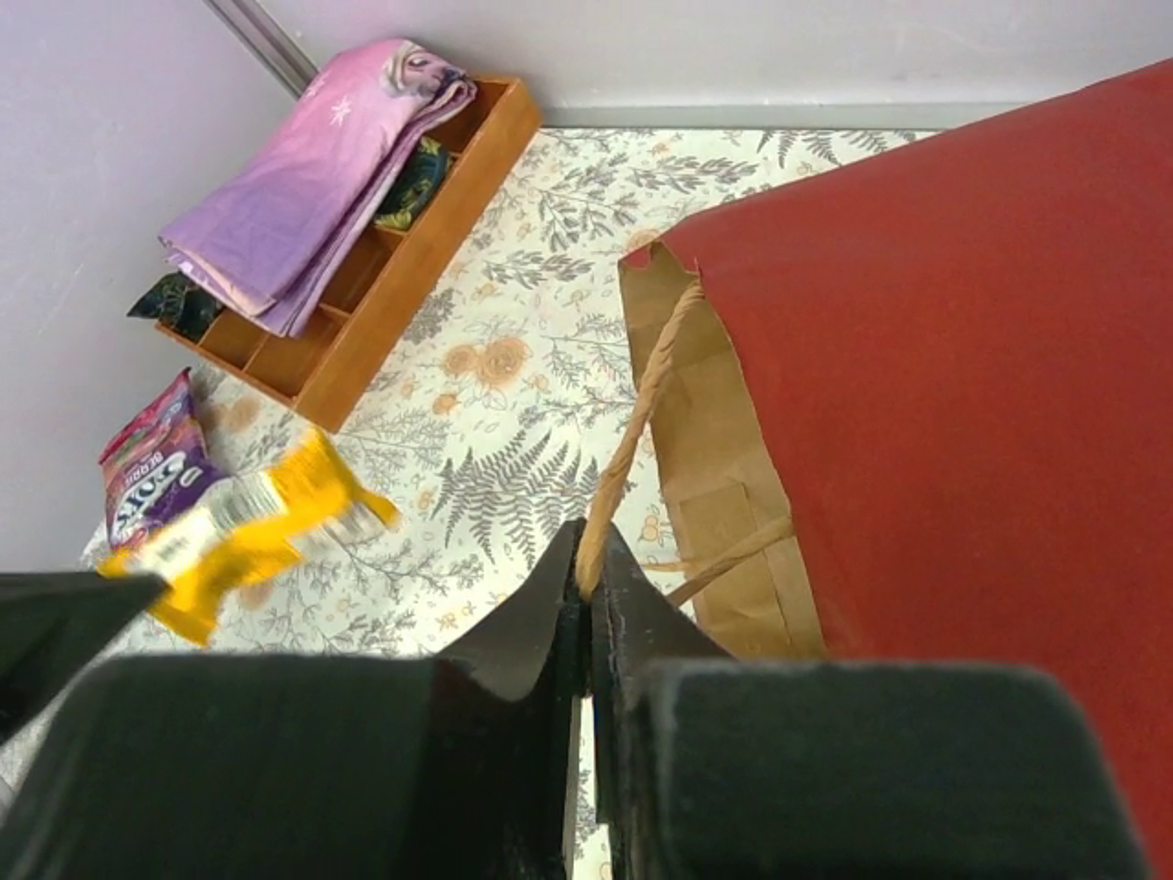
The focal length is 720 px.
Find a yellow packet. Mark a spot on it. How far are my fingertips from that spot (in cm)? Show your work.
Where the fingertips would meet: at (589, 538), depth ≈ 14.9 cm
Yellow packet: at (259, 523), depth ≈ 32.5 cm
Forward = object depth - fingertip depth = 32.5 - 14.9 = 17.6 cm
Right of the fingertips ≈ -15.1 cm
Down from the fingertips ≈ 1.6 cm
Distance = sqrt(forward^2 + right^2 + down^2) = sqrt(17.6^2 + (-15.1)^2 + 1.6^2) = 23.2 cm
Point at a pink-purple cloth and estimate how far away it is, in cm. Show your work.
Location: (266, 239)
Edge pixels: (219, 297), (407, 42)
Span in the image = sqrt((407 - 219)^2 + (297 - 42)^2) = 317 px
Physical span ≈ 28.6 cm
Distance = focal length * physical span / span in the image = 720 * 28.6 / 317 = 65.0 cm
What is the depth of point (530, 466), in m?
0.51
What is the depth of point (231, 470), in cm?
63.9
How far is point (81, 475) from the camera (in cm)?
71.2
